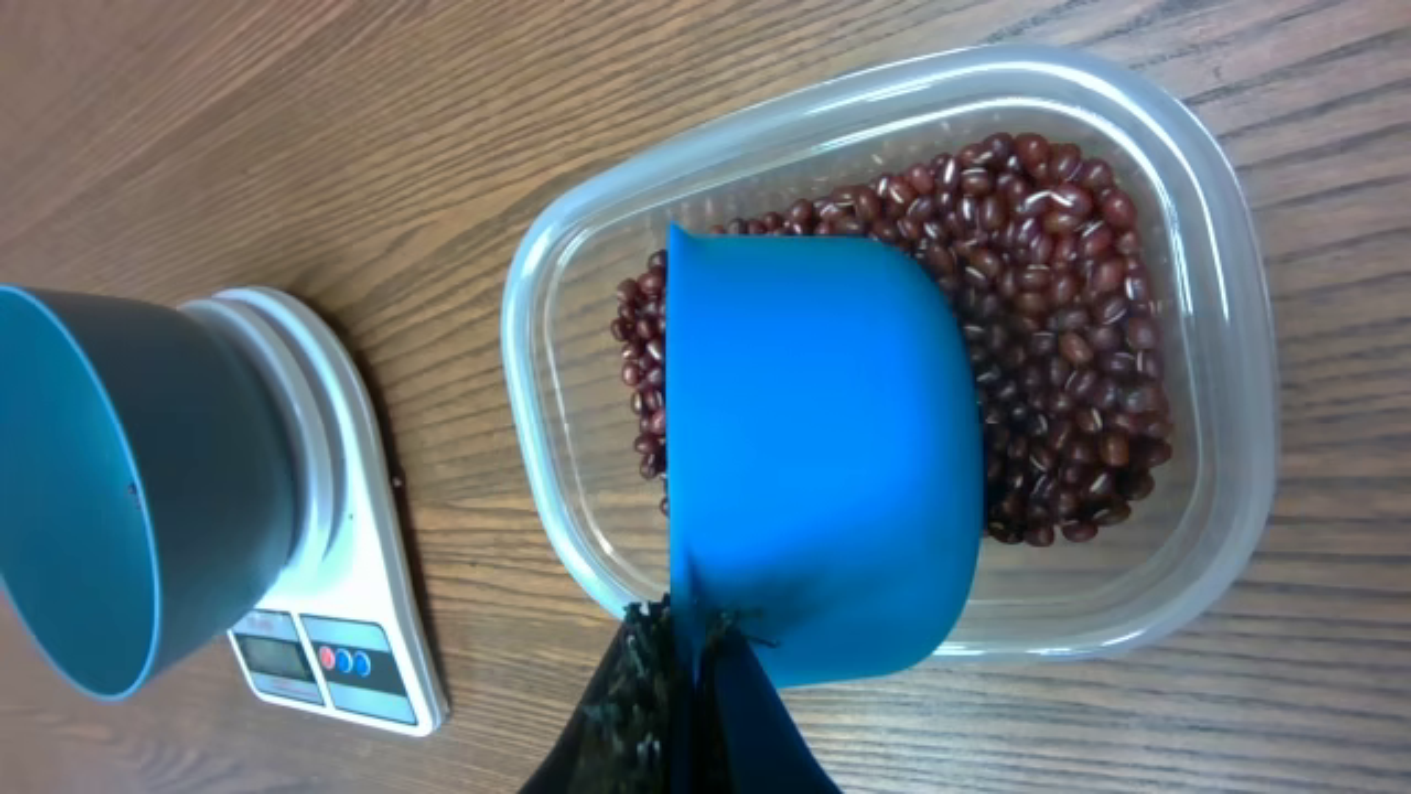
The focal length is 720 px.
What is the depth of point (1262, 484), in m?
0.115
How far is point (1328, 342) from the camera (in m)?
0.164
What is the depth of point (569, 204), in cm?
17.1
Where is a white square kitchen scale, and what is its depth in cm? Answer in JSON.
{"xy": [331, 638], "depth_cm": 35.0}
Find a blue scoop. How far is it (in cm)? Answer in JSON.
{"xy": [825, 486], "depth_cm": 10.8}
